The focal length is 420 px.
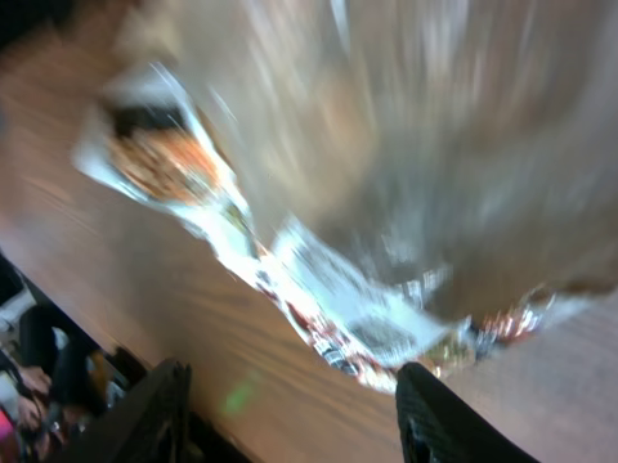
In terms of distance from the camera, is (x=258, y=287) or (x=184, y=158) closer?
(x=184, y=158)

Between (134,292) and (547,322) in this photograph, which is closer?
(547,322)

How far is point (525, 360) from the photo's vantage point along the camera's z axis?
12.1cm

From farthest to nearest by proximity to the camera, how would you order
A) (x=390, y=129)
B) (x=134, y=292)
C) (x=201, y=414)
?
(x=201, y=414), (x=134, y=292), (x=390, y=129)

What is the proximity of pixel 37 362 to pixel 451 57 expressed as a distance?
2.449 meters

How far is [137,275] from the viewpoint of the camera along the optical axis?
302 millimetres

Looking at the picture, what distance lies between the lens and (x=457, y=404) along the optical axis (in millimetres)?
71

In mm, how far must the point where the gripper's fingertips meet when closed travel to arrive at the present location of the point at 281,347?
120

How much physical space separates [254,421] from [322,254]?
0.609 feet

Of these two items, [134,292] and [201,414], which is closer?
[134,292]

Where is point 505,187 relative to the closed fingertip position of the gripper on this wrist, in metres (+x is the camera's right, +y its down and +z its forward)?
(0.049, -0.045, 0.006)

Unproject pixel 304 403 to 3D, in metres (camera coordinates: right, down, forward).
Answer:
(-0.003, 0.093, 0.225)

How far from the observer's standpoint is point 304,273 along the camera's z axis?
0.169 metres

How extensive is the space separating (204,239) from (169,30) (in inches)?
3.89

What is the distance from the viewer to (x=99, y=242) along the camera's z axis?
1.058ft

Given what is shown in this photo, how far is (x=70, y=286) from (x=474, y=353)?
18.28 inches

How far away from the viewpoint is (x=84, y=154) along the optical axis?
25.5cm

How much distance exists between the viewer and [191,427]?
37.7cm

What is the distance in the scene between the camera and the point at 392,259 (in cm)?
13.5

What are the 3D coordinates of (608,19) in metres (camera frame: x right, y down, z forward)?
(0.054, -0.038, 0.075)

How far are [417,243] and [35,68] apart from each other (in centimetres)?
25.1

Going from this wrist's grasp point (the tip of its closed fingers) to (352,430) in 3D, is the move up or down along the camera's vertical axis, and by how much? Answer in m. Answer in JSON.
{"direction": "down", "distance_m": 0.064}

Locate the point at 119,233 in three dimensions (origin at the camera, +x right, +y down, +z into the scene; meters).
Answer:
(-0.131, 0.001, 0.286)

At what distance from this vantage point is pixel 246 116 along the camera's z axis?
14.7cm

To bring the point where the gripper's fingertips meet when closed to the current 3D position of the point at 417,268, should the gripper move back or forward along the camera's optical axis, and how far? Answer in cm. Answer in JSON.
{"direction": "forward", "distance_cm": 3.6}

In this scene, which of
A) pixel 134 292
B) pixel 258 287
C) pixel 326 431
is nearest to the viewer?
pixel 258 287

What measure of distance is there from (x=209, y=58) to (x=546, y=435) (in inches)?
6.53
